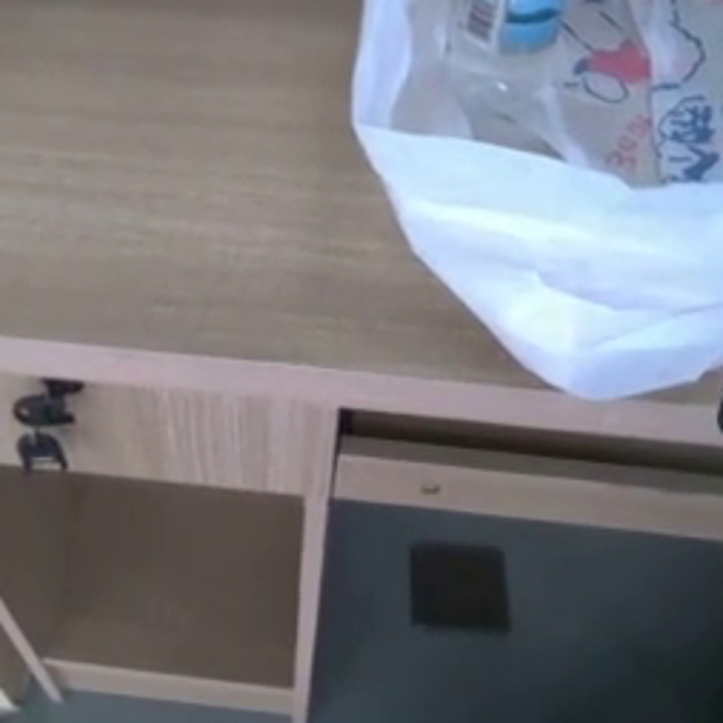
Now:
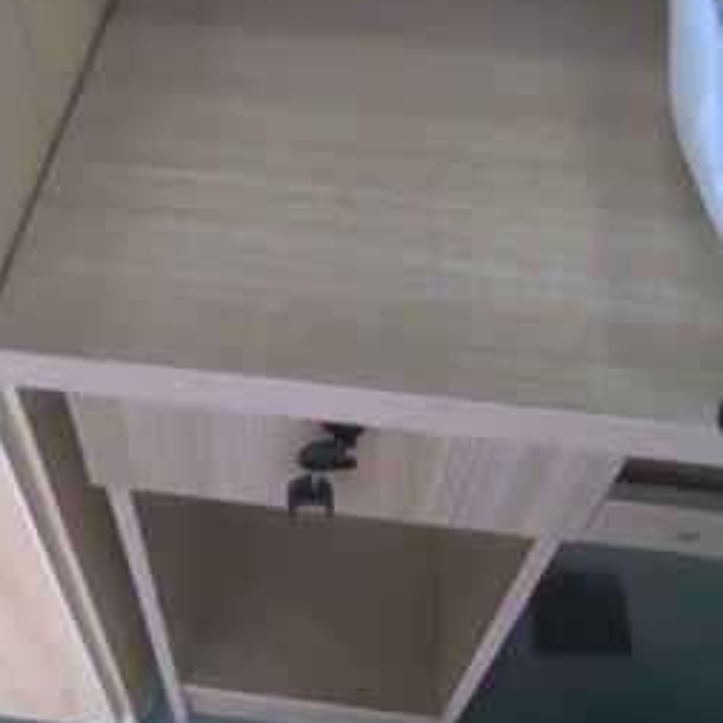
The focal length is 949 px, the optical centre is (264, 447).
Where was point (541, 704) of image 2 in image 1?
[414, 677]
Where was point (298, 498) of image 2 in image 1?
[29, 455]
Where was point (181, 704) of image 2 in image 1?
[49, 679]
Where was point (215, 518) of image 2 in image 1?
[87, 497]
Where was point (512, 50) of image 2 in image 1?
[271, 18]
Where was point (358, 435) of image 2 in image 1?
[76, 391]
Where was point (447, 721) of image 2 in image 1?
[301, 692]
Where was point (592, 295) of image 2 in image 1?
[297, 250]
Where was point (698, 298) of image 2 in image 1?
[402, 251]
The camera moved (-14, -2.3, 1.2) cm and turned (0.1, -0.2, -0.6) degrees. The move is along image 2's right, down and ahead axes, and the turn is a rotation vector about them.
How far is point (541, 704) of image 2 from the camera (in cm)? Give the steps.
In image 1: (414, 677)
Lens distortion: small
Without the rotation = (414, 677) rotated by (-0.1, 0.2, 0.6) degrees = (415, 680)
Parallax in x = 415 − 541 = -126 px
Pixels from centre = 415 − 264 = 151 px
Depth = (focal length × move right − pixels from centre × move ahead) / parallax = (949 × (-14) − 151 × 1.2) / (-126) = (-13286 − 181.2) / (-126) = -13467.2 / (-126) = 106.9 cm
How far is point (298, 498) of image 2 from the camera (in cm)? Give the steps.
In image 1: (29, 455)
Lens distortion: small
Without the rotation = (29, 455) rotated by (-0.1, 0.2, 0.6) degrees = (32, 454)
Parallax in x = 32 − 298 = -266 px
Pixels from centre = 32 − 264 = -232 px
Depth = (focal length × move right − pixels from centre × move ahead) / parallax = (949 × (-14) − (-232) × 1.2) / (-266) = (-13286 − (-278.4)) / (-266) = -13007.6 / (-266) = 48.9 cm
